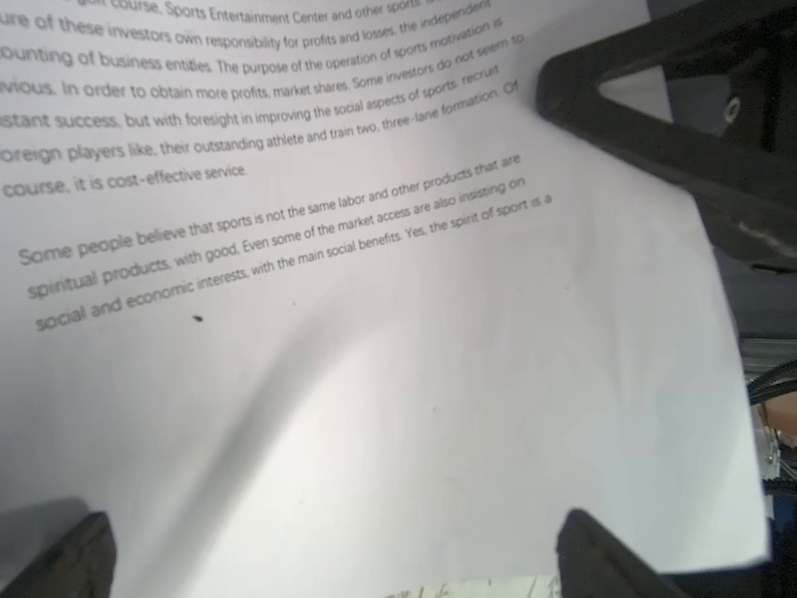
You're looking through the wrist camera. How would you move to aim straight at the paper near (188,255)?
3.5 cm to the left, 4.2 cm up
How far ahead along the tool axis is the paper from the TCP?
Approximately 4.2 cm
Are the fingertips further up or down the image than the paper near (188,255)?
Down
